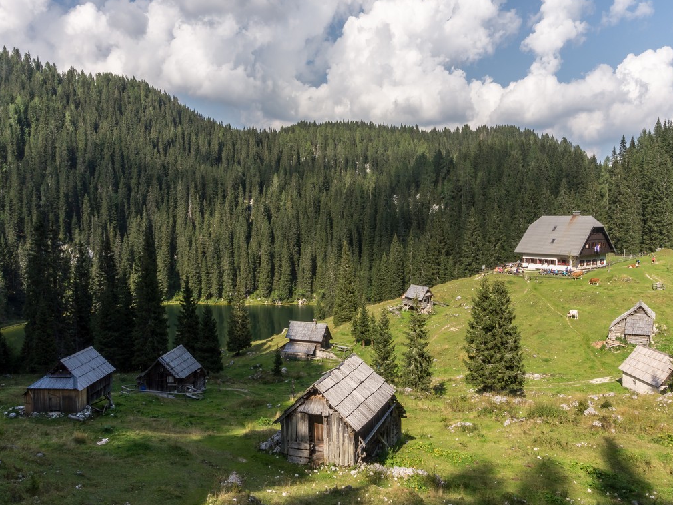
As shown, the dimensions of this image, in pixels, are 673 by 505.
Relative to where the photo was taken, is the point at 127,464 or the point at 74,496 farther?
the point at 127,464

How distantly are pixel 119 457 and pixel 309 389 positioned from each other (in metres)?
12.0

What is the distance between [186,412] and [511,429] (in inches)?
1126

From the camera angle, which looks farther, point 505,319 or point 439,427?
point 505,319

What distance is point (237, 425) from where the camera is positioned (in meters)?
37.3

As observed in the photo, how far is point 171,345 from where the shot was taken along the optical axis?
3153 inches

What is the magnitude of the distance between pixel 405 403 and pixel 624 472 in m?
20.6

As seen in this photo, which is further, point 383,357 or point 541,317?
point 541,317

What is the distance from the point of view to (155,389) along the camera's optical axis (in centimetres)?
5030

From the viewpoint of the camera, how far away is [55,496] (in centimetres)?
1973

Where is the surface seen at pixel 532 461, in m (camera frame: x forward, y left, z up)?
(27.53, -12.42, -13.25)

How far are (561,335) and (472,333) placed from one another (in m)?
22.7

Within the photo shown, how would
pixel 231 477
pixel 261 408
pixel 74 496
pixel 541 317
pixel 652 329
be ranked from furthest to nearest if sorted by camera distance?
1. pixel 541 317
2. pixel 652 329
3. pixel 261 408
4. pixel 231 477
5. pixel 74 496

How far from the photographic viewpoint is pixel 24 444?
26783mm

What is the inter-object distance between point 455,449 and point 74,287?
6251cm

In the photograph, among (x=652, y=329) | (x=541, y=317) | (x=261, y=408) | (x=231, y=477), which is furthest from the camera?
(x=541, y=317)

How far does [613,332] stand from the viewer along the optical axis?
2262 inches

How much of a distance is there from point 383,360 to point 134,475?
3071cm

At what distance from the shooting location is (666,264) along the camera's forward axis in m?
76.0

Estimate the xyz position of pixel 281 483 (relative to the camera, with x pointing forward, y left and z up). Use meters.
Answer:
(25.37, 3.15, -13.31)

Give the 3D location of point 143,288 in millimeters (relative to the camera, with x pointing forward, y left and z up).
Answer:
(62805, 26769, -5130)

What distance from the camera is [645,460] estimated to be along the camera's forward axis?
2608 cm

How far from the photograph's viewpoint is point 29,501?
1876 cm
